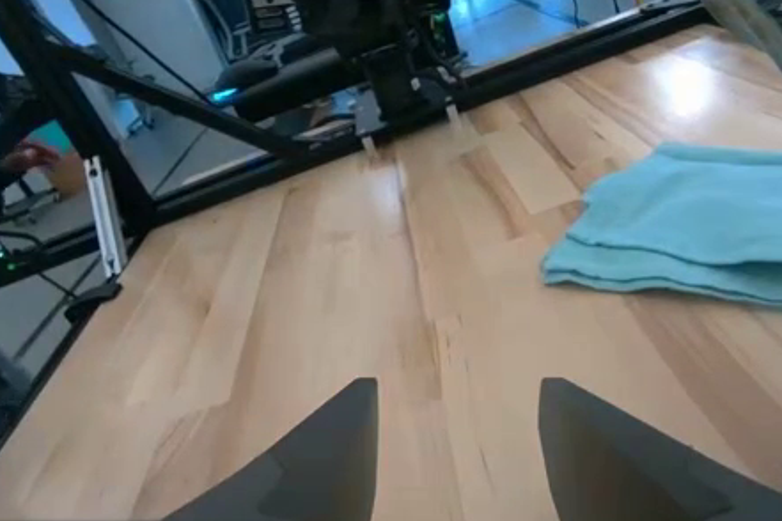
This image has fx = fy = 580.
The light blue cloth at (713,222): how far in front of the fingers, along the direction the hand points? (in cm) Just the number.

23.3

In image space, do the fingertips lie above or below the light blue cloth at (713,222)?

below

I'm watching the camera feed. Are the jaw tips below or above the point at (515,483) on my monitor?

above

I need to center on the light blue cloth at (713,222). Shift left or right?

right

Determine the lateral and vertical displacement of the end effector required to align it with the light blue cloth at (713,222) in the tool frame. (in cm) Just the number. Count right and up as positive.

[16.6, -2.1]

